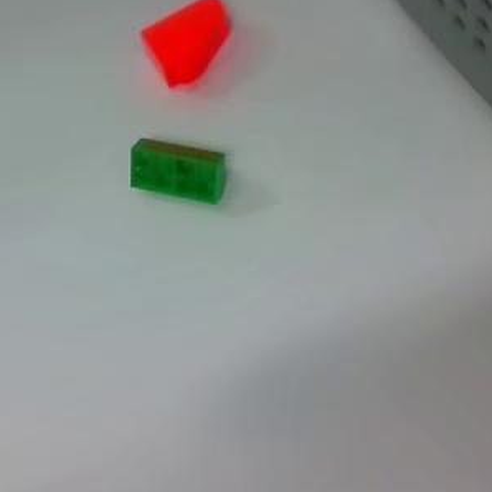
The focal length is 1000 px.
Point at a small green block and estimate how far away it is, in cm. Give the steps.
Position in the image: (177, 170)
Opposite edges: (133, 162), (225, 180)
Apparent size = √((225 − 133)² + (180 − 162)²) = 94 px
Real size ≈ 3.3 cm
Depth = focal length × real size ÷ apparent size = 1000 × 3.3 ÷ 94 = 35.1 cm
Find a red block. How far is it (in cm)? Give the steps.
Position in the image: (185, 42)
Opposite edges: (156, 62), (228, 23)
Apparent size = √((228 − 156)² + (62 − 23)²) = 82 px
Real size ≈ 3.1 cm
Depth = focal length × real size ÷ apparent size = 1000 × 3.1 ÷ 82 = 37.8 cm
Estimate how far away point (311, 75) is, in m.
0.360
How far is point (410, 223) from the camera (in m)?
0.323
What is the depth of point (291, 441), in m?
0.298
